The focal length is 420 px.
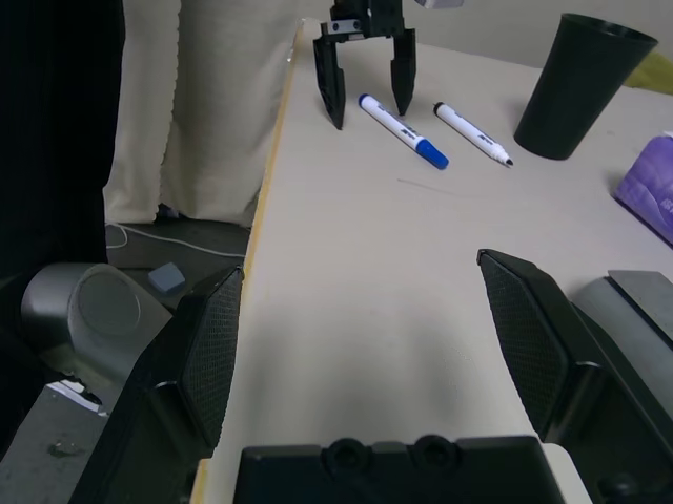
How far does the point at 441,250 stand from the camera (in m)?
0.28

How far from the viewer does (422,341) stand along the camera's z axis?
0.22 metres

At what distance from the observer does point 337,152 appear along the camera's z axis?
34.8 cm

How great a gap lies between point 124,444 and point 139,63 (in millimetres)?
1069

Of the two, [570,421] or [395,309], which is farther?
[395,309]

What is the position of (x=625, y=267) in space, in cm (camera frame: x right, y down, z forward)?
(21.5, 1.1, 30.0)

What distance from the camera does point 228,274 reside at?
0.389 ft

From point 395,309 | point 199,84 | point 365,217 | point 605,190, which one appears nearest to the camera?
point 395,309

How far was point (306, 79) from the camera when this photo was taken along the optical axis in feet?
1.51

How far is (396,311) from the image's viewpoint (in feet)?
0.75

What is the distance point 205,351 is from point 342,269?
15.6 cm

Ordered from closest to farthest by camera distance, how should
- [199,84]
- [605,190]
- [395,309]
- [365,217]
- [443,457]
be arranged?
1. [443,457]
2. [395,309]
3. [365,217]
4. [605,190]
5. [199,84]

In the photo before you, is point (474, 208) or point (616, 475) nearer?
point (616, 475)

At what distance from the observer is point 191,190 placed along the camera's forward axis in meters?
1.35

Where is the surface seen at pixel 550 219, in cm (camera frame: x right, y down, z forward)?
(17.7, -2.6, 33.2)

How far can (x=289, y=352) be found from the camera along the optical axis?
0.647 feet

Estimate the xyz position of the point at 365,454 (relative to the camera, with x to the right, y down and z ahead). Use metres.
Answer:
(0.005, 0.031, 0.062)

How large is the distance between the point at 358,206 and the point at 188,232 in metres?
1.23

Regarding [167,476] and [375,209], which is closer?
[167,476]

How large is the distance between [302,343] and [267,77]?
1051mm

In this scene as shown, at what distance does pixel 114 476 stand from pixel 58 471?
3.260ft

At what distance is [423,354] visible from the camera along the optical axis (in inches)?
8.27

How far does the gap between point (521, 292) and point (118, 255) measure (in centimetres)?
134.1
